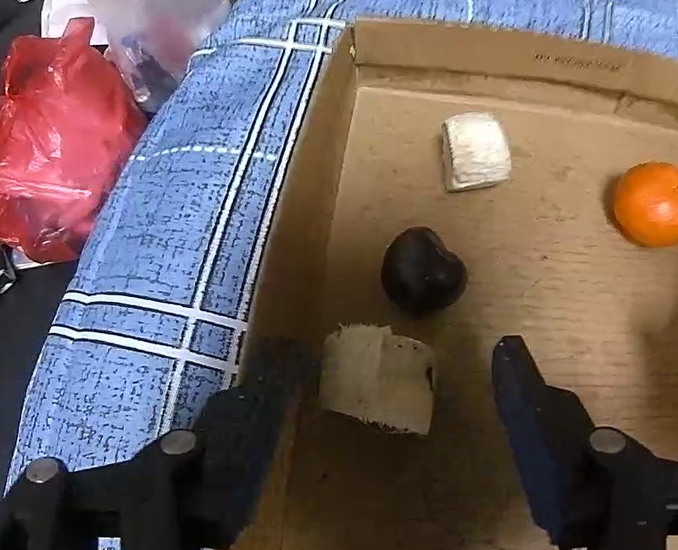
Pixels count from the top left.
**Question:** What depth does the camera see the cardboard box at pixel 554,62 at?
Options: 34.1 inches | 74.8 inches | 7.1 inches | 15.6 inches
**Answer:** 7.1 inches

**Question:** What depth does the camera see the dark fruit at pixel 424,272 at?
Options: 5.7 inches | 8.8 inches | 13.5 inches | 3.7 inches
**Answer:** 5.7 inches

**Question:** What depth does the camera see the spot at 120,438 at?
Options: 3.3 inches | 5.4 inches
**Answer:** 5.4 inches

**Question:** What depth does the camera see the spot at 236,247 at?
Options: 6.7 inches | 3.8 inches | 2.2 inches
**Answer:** 6.7 inches

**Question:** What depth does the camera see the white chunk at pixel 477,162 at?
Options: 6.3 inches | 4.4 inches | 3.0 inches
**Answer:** 6.3 inches

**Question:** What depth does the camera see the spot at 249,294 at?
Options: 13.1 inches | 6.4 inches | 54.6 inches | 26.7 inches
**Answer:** 6.4 inches

